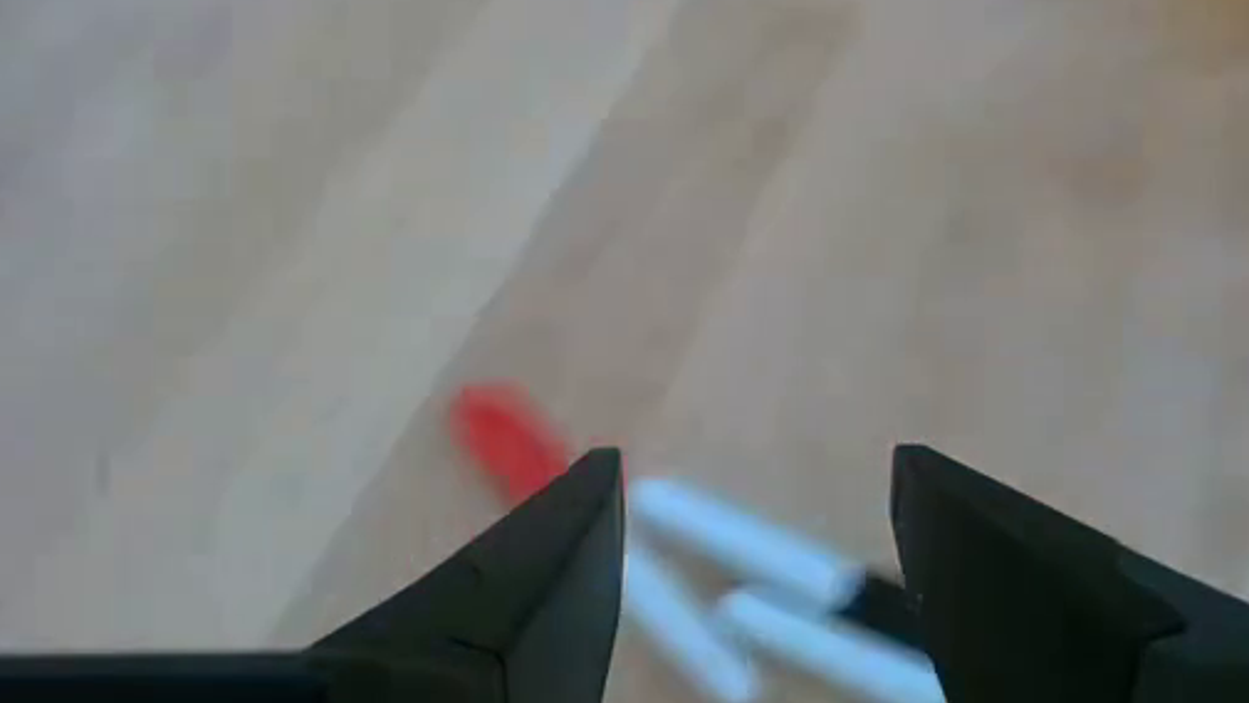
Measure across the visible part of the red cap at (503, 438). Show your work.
Physical size ≈ 1.8 cm
Endpoints: (477, 461), (535, 411)
Apparent size = √((535 − 477)² + (461 − 411)²) = 77 px
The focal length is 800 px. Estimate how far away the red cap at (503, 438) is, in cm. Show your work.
Depth = focal length × physical size ÷ apparent size = 800 × 1.8 ÷ 77 = 18.7 cm
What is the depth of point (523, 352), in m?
0.20
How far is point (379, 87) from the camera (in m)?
0.22
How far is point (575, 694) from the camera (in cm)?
7.8
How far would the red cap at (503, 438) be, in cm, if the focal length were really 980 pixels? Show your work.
Depth = focal length × physical size ÷ apparent size = 980 × 1.8 ÷ 77 = 22.9 cm
